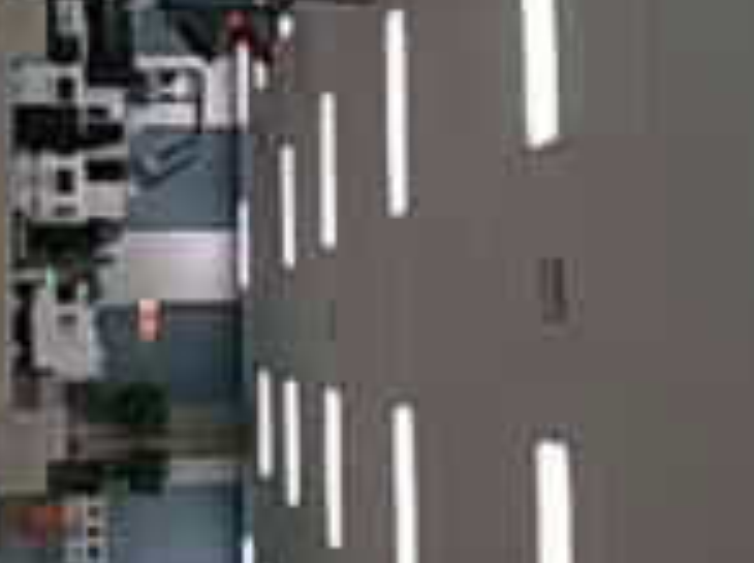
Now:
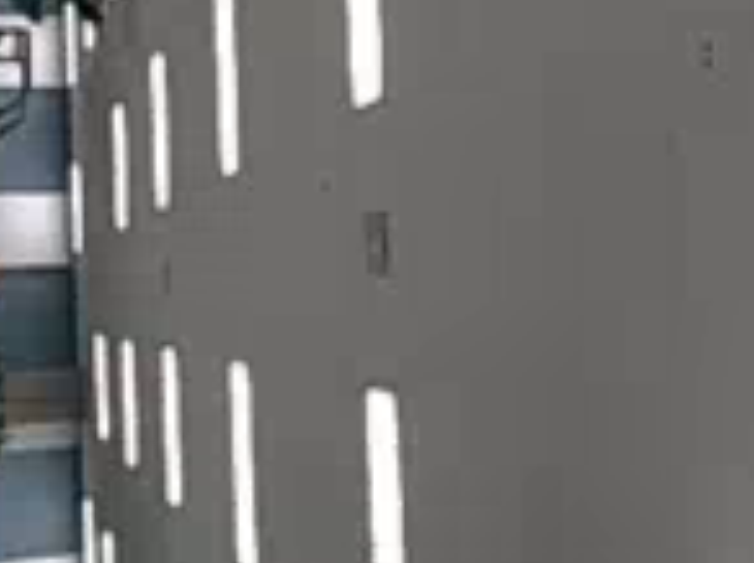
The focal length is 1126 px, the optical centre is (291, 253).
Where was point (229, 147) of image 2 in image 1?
[398, 187]
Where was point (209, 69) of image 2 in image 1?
[378, 110]
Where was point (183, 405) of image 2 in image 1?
[345, 447]
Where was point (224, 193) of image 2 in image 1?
[392, 234]
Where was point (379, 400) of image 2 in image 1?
[551, 454]
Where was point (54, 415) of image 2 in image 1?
[217, 450]
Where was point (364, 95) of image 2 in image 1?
[538, 136]
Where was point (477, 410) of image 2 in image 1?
[657, 469]
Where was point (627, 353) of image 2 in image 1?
out of view
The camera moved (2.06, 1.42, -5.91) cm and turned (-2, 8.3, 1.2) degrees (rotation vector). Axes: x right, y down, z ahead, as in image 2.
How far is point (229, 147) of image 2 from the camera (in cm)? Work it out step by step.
Same point in image 1: (398, 187)
Lens distortion: small
With the camera's turn undone = (398, 187) rotated by (2, -8.3, -1.2) degrees = (233, 147)
Shift in x = 233 - 229 = 4 px, too small to triangulate
Depth ~ 686.6 cm
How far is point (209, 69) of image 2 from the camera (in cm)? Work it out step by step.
Same point in image 1: (378, 110)
Lens distortion: small
With the camera's turn undone = (378, 110) rotated by (2, -8.3, -1.2) degrees = (211, 70)
Shift in x = 211 - 209 = 2 px, too small to triangulate
Depth ~ 734.9 cm
